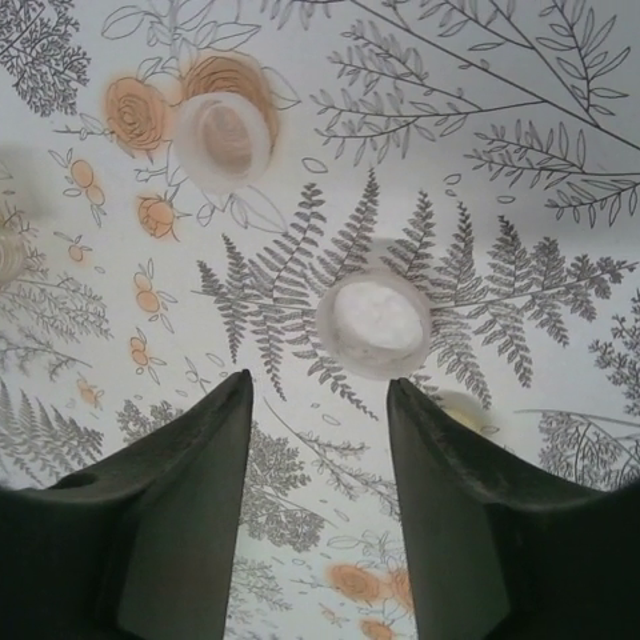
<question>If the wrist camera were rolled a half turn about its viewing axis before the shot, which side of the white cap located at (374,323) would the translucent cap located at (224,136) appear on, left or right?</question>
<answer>right</answer>
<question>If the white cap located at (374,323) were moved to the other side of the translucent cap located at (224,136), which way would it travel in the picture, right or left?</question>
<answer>left</answer>
